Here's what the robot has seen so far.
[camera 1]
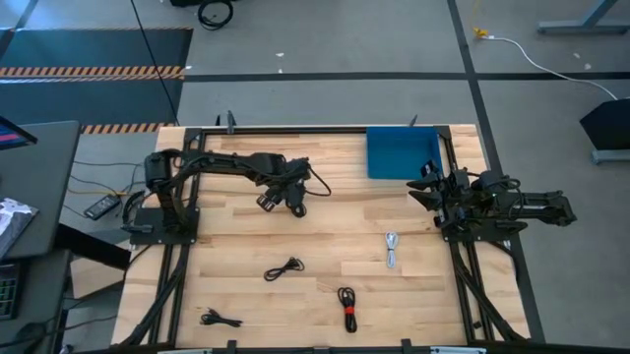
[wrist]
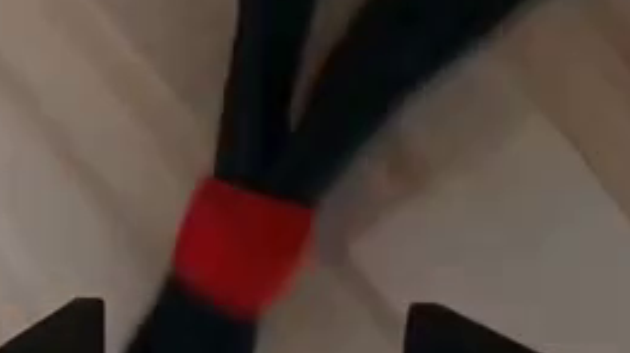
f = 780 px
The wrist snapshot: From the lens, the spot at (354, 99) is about 4.9 in away.
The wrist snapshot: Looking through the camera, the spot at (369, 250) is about 5.6 in away.
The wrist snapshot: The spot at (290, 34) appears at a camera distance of 4.9 in.
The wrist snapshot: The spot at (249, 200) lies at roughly 5.0 in from the camera.
